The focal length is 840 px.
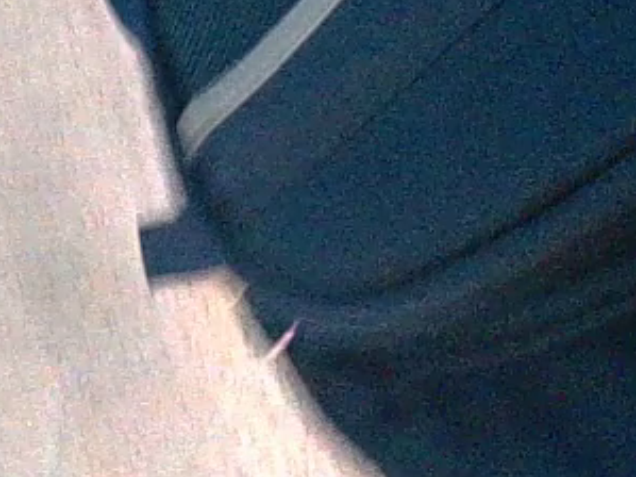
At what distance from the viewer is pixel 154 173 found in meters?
0.356

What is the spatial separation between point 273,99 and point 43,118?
0.236 m

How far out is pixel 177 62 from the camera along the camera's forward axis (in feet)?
0.839

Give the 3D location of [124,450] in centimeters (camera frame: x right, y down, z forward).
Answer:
(-9.2, 10.0, 38.4)

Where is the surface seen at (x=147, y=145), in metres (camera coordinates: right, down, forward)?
(-0.074, -0.040, 0.359)

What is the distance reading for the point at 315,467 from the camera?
296 millimetres

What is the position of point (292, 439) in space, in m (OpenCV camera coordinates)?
(-0.010, 0.074, 0.304)

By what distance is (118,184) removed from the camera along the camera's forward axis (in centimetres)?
37.6

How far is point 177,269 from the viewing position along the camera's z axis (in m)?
0.338

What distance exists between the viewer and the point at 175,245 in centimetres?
33.5

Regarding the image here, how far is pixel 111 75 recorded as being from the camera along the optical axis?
376 millimetres

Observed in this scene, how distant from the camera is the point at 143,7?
0.878 ft

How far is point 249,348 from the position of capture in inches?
12.53
